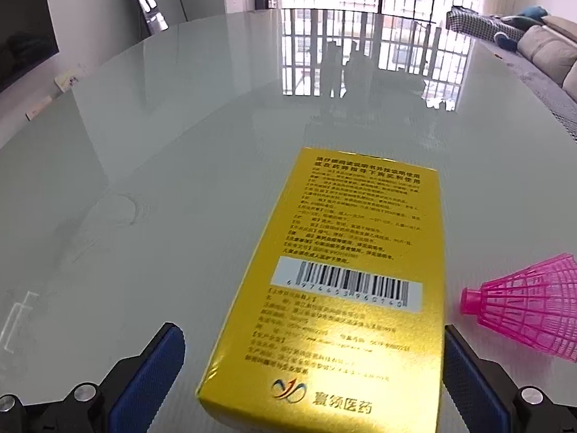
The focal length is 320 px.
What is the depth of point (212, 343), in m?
0.156
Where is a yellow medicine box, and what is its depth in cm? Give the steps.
Position in the image: (339, 302)
Opposite edges: (243, 278), (445, 322)
Apparent span = sqrt((445 - 243)^2 + (322 - 278)^2) = 207 px
Physical span ≈ 6.9 cm
Depth = focal length * physical span / apparent span = 320 * 6.9 / 207 = 10.7 cm
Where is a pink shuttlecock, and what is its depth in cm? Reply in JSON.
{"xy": [534, 310], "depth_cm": 13.6}
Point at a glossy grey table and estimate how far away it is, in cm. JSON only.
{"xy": [153, 180], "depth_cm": 24.2}
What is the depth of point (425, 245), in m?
0.116
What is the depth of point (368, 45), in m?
0.495
